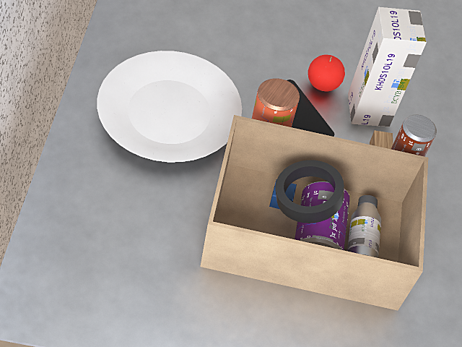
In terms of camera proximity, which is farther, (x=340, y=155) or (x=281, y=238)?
(x=340, y=155)

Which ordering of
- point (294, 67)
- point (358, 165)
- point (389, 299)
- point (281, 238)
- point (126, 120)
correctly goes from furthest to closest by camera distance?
point (294, 67)
point (126, 120)
point (358, 165)
point (389, 299)
point (281, 238)

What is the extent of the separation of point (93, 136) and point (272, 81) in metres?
0.305

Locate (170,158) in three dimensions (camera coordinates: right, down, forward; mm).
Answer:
(-97, -23, 1297)

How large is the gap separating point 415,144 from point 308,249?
25.8 cm

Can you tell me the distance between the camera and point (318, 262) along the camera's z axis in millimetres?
1143

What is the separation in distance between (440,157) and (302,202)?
0.978ft

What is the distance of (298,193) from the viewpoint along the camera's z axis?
1309 millimetres

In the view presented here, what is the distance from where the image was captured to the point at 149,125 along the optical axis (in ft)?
4.436

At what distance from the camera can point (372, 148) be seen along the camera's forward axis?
4.035ft

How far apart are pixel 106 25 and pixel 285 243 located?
1.938 feet

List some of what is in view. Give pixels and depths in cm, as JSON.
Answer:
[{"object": "plate", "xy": [168, 105], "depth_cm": 138.1}, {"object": "bottle", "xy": [365, 228], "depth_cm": 123.0}]

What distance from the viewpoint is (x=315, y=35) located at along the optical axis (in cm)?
152.6

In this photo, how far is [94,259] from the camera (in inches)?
47.26

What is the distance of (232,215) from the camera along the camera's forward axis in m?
1.270

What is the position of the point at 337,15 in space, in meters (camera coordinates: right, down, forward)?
(0.204, -0.302, 1.565)

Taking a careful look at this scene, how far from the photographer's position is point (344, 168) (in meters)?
1.281

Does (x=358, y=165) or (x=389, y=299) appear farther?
(x=358, y=165)
